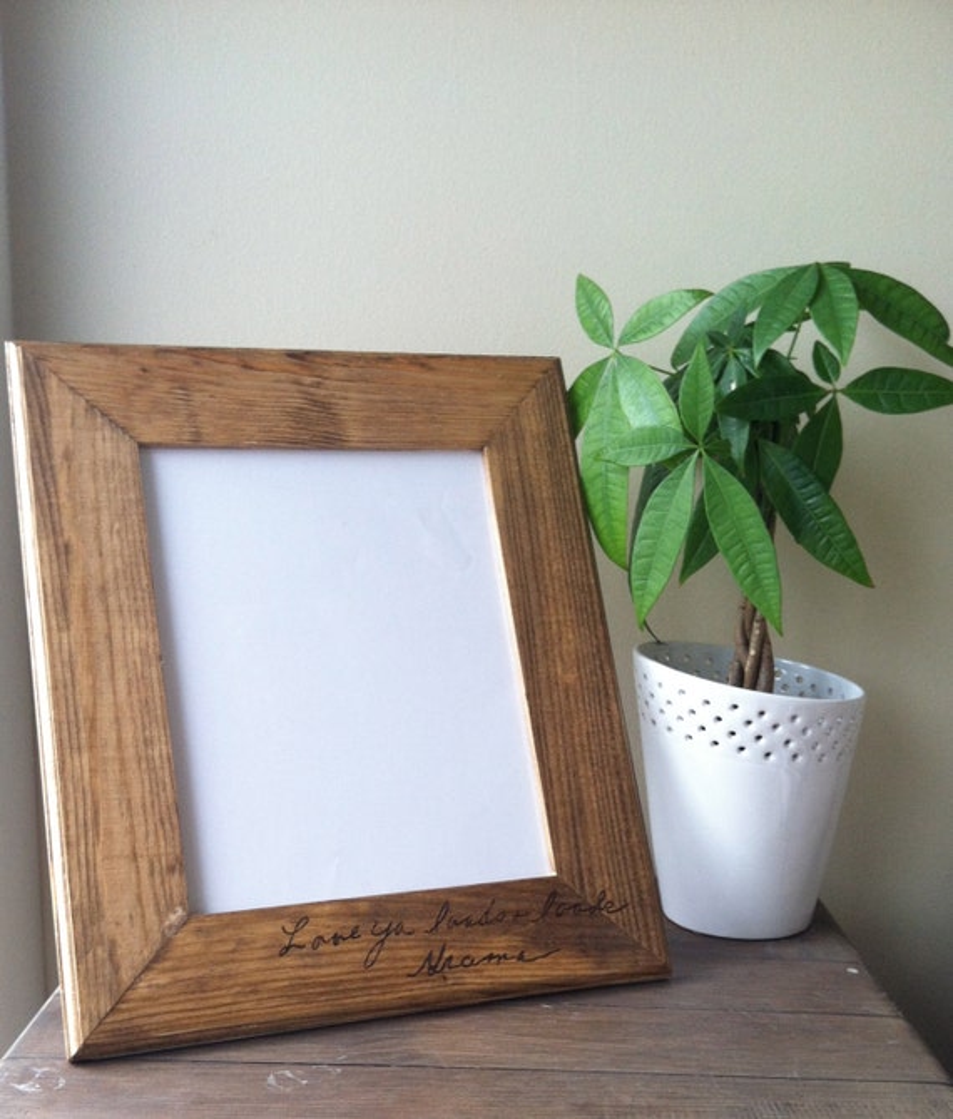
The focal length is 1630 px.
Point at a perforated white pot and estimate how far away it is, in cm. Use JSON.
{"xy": [743, 788], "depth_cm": 90.1}
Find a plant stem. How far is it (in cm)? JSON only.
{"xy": [751, 651], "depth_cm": 94.0}
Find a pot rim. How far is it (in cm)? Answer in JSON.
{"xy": [726, 654], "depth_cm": 101.6}
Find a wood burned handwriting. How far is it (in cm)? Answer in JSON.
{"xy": [445, 934], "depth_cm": 83.1}
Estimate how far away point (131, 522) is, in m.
0.83
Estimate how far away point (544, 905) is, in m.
0.85
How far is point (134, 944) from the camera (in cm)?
78.5
